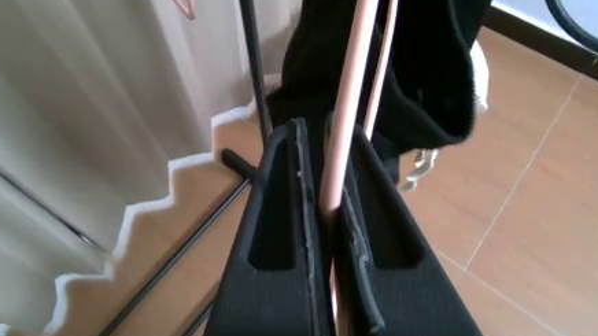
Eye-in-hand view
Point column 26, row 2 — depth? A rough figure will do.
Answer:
65cm
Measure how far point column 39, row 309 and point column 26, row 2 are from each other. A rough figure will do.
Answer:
74cm
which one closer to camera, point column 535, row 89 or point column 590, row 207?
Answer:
point column 590, row 207
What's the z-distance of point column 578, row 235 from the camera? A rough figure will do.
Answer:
123cm
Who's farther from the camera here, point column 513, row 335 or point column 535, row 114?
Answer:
point column 535, row 114
